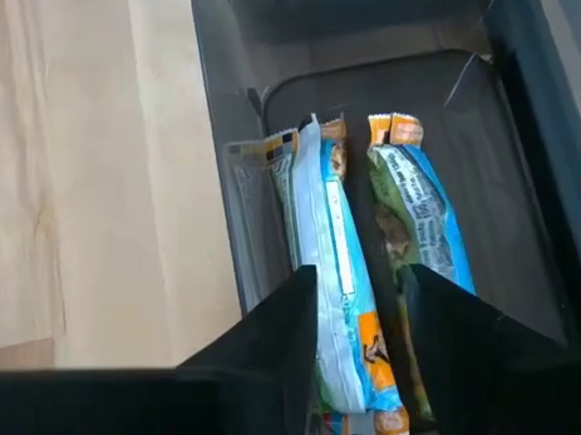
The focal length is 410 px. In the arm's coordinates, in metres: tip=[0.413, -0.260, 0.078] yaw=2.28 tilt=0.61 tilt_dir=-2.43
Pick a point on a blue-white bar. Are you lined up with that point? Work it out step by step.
Blue-white bar: at (341, 347)
Where the gripper would land if lowered straight down: (348, 290)
Gap right in the picture ≈ -0.003 m
Gap up in the picture ≈ -0.021 m
Picture right, in the arm's axes = (cos(yaw), sin(yaw)) = (cos(2.28), sin(2.28)) = (-0.651, 0.759)
Picture up, in the arm's axes = (-sin(yaw), cos(yaw)) = (-0.759, -0.651)
Move = gap right * picture right + gap up * picture up = -0.003 * (-0.651, 0.759) + (-0.021) * (-0.759, -0.651) = (0.018, 0.011) m
Target = tip + move = (0.413, -0.260) + (0.018, 0.011) = (0.431, -0.249) m
Distance to move = sqrt(0.018^2 + 0.011^2) = 0.021 m
Lined up (within 0.02 m)? 0.021 >= 0.02, so no
